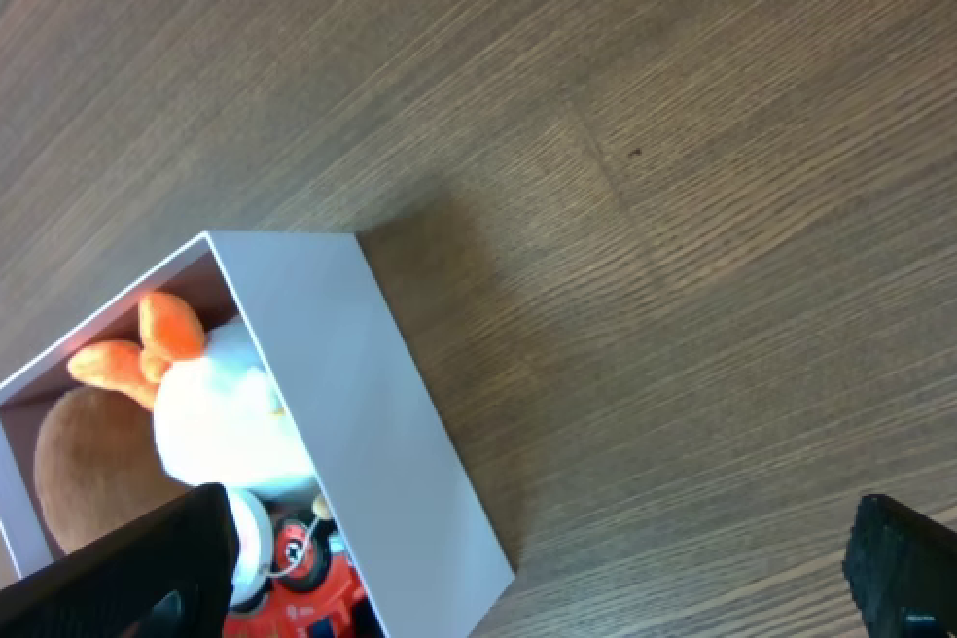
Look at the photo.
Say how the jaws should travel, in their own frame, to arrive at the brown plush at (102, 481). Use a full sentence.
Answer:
The fingertips will meet the brown plush at (102, 481) after a gripper-frame move of 20.9 centimetres to the left, 13.1 centimetres down and 15.1 centimetres forward.
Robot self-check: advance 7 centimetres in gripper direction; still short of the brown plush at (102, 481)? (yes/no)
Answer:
yes
